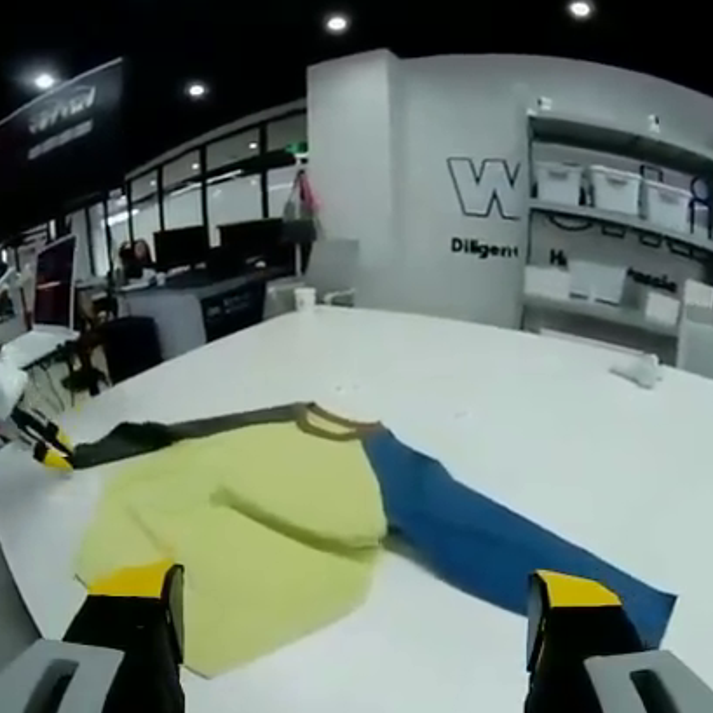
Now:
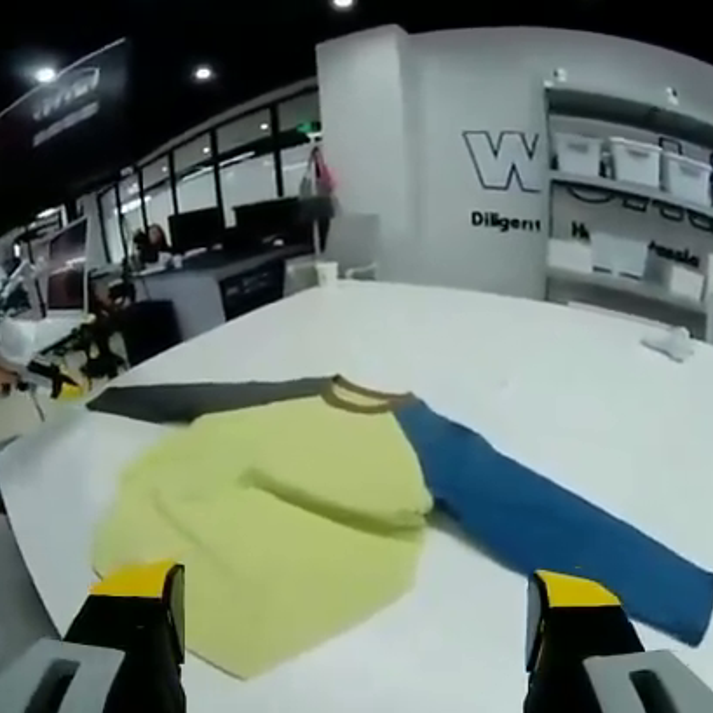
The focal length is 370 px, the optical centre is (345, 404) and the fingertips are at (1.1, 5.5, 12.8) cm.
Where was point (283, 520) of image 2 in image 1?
[251, 538]
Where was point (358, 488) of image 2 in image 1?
[321, 512]
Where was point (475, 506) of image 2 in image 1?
[429, 531]
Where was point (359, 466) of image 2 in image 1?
[325, 491]
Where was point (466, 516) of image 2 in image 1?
[420, 541]
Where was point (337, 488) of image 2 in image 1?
[302, 511]
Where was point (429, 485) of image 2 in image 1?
[387, 511]
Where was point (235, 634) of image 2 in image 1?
[203, 638]
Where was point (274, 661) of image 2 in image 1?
[234, 663]
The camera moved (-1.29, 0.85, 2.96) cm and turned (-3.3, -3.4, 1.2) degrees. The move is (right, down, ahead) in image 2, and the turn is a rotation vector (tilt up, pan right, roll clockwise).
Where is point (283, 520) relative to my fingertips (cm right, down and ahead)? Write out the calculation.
In image 1: (251, 538)
Lens distortion: small
With the camera's turn undone = (251, 538) rotated by (3.3, 3.4, -1.2) degrees = (278, 514)
Disparity in y = 514 − 520 = -6 px, too small to triangulate
Estimated depth ≈ 33.3 cm
Right of the camera ≈ -5.8 cm
Down from the camera ≈ 10.9 cm
From the fingertips = (right, down, depth) − fingertips = (-5.8, 10.9, 33.3) − (1.1, 5.5, 12.8) = (-6.9, 5.4, 20.5) cm
Between the fingers? no
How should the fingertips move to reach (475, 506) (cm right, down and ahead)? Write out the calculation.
In image 1: (429, 531)
Lens distortion: too large to triangulate
Estimated depth ≈ 31.9 cm
Right of the camera ≈ 12.0 cm
Down from the camera ≈ 9.4 cm
From the fingertips = (right, down, depth) − fingertips = (12.0, 9.4, 31.9) − (1.1, 5.5, 12.8) = (10.9, 3.9, 19.1) cm
Between the fingers? no
